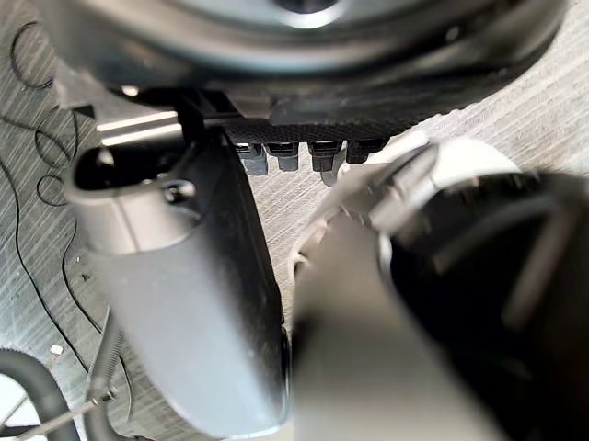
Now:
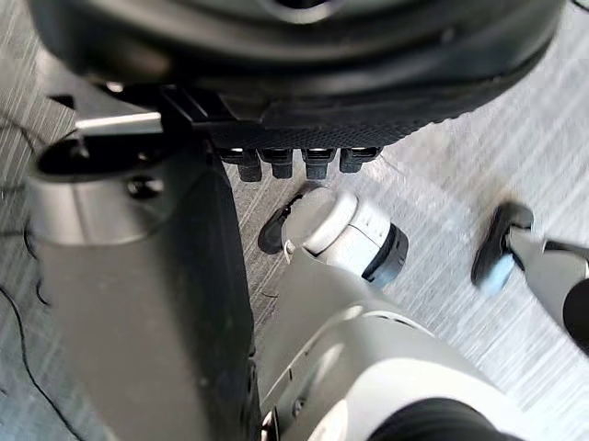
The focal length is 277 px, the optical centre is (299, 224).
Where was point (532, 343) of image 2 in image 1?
hidden
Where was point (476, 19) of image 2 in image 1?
on the gripper
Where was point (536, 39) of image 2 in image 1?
on the gripper
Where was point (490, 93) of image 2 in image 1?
on the gripper
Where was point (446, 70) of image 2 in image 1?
on the gripper
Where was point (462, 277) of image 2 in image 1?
hidden
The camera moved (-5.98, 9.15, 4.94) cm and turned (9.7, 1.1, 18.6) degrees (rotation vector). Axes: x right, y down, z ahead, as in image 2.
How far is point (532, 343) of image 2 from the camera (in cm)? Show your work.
Match in image 1: hidden, so can't triangulate
Depth ≈ 62.6 cm
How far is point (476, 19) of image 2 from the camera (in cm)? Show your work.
Match in image 1: it moves with the camera, so can't triangulate
Depth ≈ 3.9 cm
